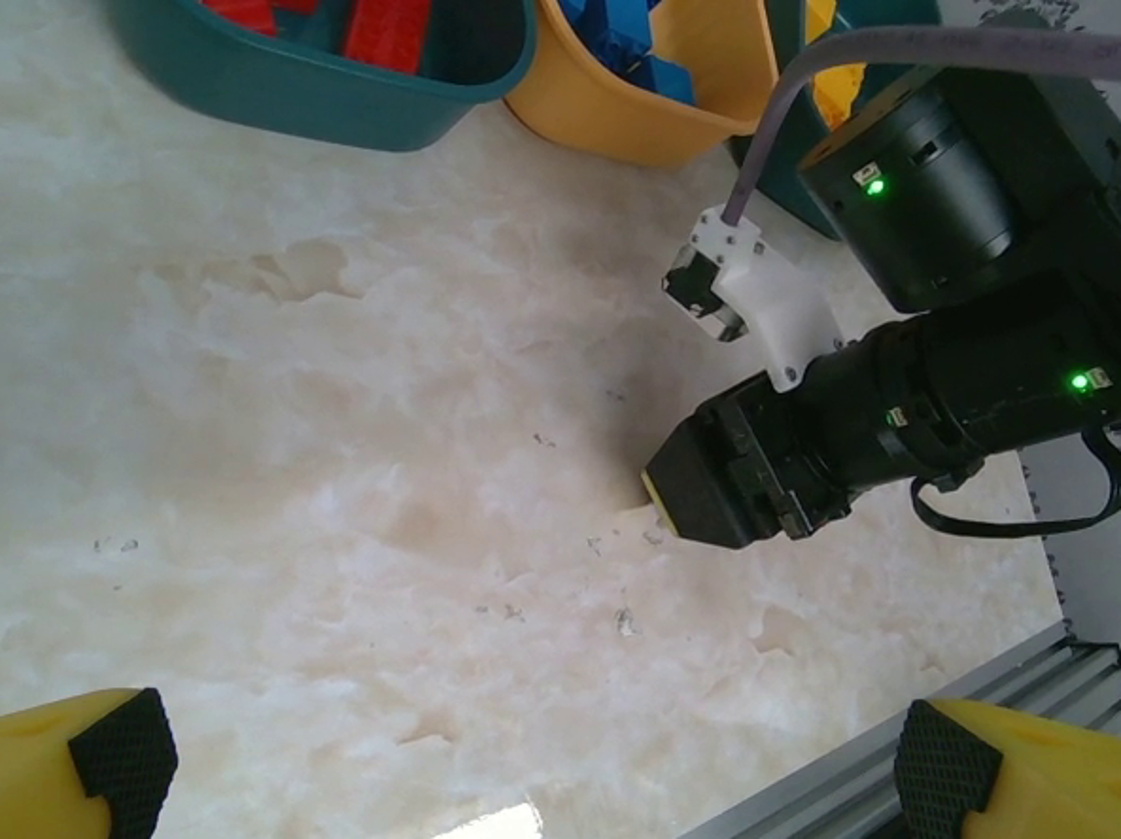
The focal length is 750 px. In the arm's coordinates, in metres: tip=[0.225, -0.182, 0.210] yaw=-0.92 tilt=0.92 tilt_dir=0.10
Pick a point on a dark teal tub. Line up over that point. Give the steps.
Dark teal tub: pixel (282, 84)
Where the gripper would land: (199, 695)
Error right in the picture ~ -0.010 m (as if seen from straight overhead; perspective puts the point's pixel right of the landing spot)
Error up in the picture ~ 0.210 m
Picture right, in the arm's axes = (cos(yaw), sin(yaw)) = (cos(-0.92), sin(-0.92)) = (0.606, -0.796)
Picture up, in the arm's axes = (-sin(yaw), cos(yaw)) = (0.796, 0.606)
Move = error right * picture right + error up * picture up = -0.010 * (0.606, -0.796) + 0.210 * (0.796, 0.606) = (0.161, 0.135) m
Goal = tip + move = (0.225, -0.182) + (0.161, 0.135) = (0.386, -0.047) m
Length of the move = sqrt(0.161**2 + 0.135**2) = 0.210 m
Lined up already (within 0.02 m)? 0.210 >= 0.02, so no
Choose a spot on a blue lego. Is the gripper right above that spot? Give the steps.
Blue lego: pixel (660, 76)
Where the gripper would land: (199, 695)
Error right in the picture ~ 0.185 m
Error up in the picture ~ 0.322 m
Picture right, in the arm's axes = (cos(yaw), sin(yaw)) = (cos(-0.92), sin(-0.92)) = (0.606, -0.796)
Picture up, in the arm's axes = (-sin(yaw), cos(yaw)) = (0.796, 0.606)
Move = error right * picture right + error up * picture up = 0.185 * (0.606, -0.796) + 0.322 * (0.796, 0.606) = (0.368, 0.048) m
Goal = tip + move = (0.225, -0.182) + (0.368, 0.048) = (0.593, -0.134) m
Length of the move = sqrt(0.368**2 + 0.048**2) = 0.371 m
Lined up (within 0.02 m)? 0.371 >= 0.02, so no
